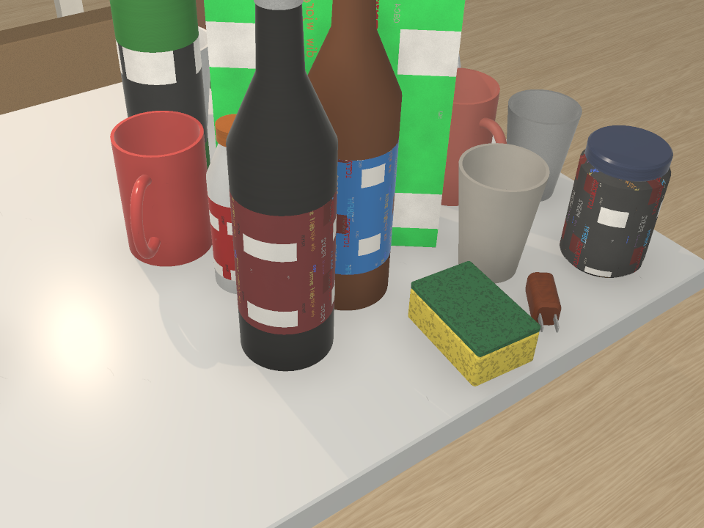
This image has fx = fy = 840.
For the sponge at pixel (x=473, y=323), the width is seven centimetres.
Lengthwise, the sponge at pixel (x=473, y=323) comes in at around ten centimetres.
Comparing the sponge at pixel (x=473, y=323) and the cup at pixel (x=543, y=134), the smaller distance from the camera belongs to the sponge.
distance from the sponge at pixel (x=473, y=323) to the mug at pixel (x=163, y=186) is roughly twenty-eight centimetres
